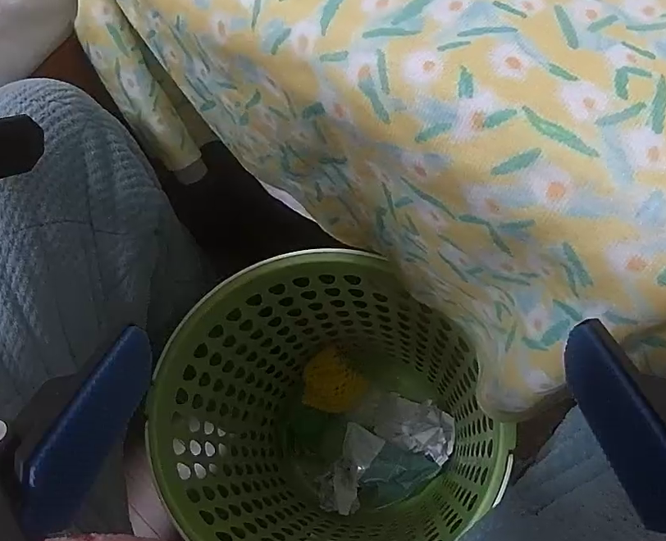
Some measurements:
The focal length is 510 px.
Operator: quick q: the spot at (313, 91) farther from cam than the spot at (519, 58)?
Robot: yep
Operator: Find the depth of the spot at (480, 138). In centimetres, please. Leave out the unit.
Robot: 16.1
Operator: How much is the distance from the spot at (427, 154) to the spot at (519, 58), in centimetres? Leave out the unit.
Robot: 4.9
Operator: 70 cm — is the spot at (146, 137) closer than that to the camera?
Robot: yep
Operator: Give the depth of the spot at (427, 154) relative to the camera. In centimetres, please. Leave out the unit.
Robot: 17.8
Operator: How long would a straight line from the spot at (313, 91) to the spot at (146, 137) be, in centimetres? Leave out the unit.
Robot: 21.0
